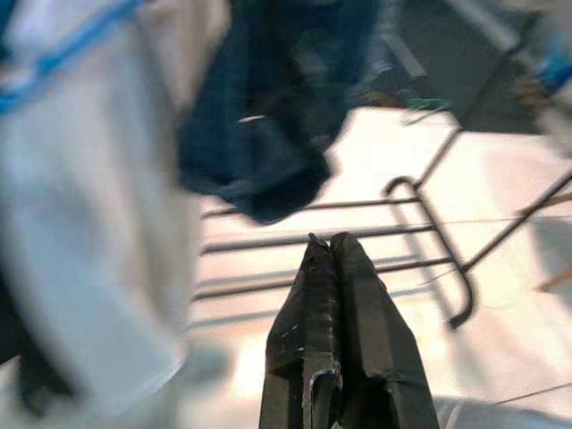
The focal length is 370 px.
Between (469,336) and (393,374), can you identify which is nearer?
(393,374)

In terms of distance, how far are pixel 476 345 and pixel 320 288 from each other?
35.73 inches

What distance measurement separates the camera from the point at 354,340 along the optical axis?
0.216 ft

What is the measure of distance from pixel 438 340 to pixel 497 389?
15.3cm

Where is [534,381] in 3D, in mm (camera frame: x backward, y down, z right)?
(-798, 381, 547)

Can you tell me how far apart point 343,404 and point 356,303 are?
0.060ft

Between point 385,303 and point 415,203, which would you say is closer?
point 385,303

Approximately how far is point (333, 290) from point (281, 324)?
0.013 metres

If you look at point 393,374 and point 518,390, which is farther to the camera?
point 518,390

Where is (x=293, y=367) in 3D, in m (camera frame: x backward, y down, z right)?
(-0.063, 0.027, 0.001)

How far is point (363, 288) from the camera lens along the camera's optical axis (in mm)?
75

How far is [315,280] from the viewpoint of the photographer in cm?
7.9

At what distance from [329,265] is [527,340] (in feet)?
3.251

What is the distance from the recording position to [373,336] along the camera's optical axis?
66mm

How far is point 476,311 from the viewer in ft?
2.873

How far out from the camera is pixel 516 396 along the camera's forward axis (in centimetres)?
77.4

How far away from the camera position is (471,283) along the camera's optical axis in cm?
82.6

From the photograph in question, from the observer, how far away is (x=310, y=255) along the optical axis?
0.090m

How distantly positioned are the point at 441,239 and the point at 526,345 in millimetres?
318

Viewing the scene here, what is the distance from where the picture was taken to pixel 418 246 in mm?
943

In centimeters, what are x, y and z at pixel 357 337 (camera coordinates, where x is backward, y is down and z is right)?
(-6.6, 2.3, 1.3)
